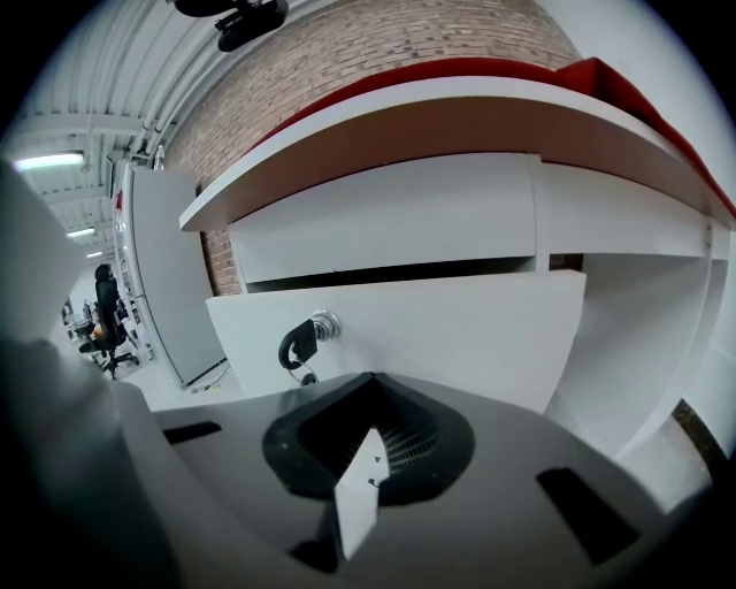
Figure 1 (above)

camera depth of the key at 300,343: 9.9 cm.
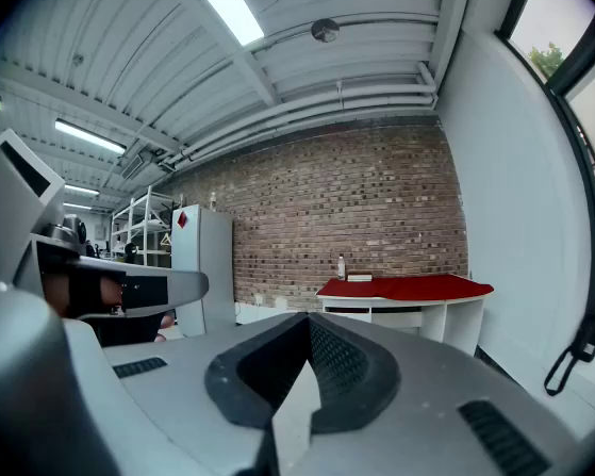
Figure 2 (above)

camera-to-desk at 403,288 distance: 101.9 cm.
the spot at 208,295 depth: 159.1 cm.
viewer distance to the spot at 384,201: 146.1 cm.
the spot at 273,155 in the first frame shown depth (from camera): 7.6 cm.
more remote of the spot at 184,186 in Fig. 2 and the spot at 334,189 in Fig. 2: The spot at 184,186 in Fig. 2.
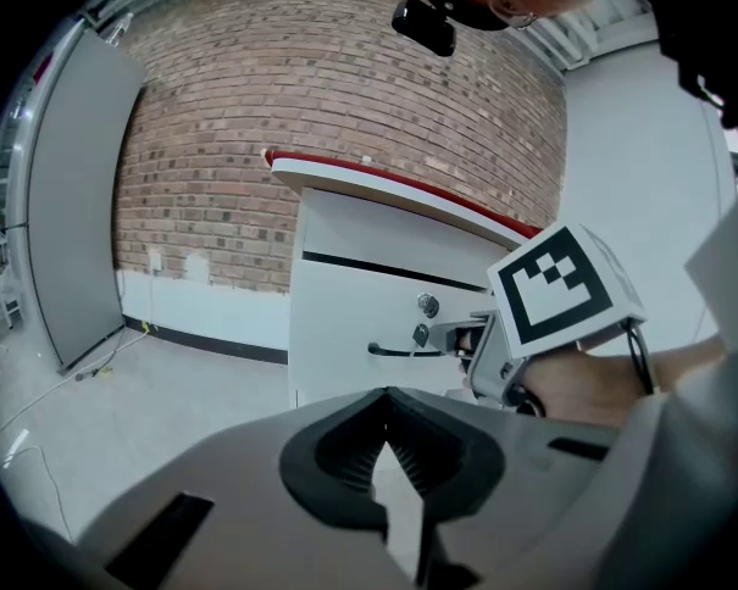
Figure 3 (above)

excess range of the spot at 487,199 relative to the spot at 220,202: 14.7 cm.
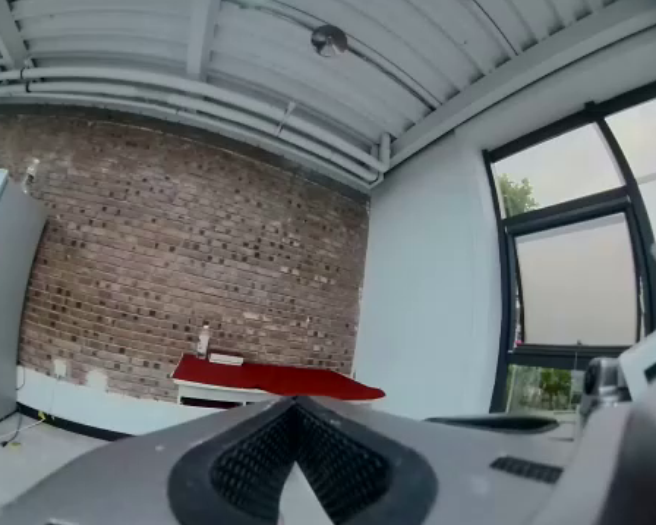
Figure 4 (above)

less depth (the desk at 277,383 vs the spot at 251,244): The desk at 277,383.
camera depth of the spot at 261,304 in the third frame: 80.6 cm.
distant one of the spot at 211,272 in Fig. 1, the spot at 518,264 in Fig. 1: The spot at 211,272 in Fig. 1.
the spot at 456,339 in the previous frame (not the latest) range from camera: 15.5 cm.
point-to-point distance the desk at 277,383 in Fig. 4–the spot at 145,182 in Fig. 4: 168.1 cm.
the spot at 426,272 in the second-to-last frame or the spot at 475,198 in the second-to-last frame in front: The spot at 426,272 in the second-to-last frame.
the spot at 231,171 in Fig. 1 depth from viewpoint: 8.5 cm.
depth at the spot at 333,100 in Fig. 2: 142.0 cm.
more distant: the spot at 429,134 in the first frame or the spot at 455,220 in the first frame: The spot at 455,220 in the first frame.
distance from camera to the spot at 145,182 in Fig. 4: 129.2 cm.
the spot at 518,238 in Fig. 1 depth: 10.3 cm.
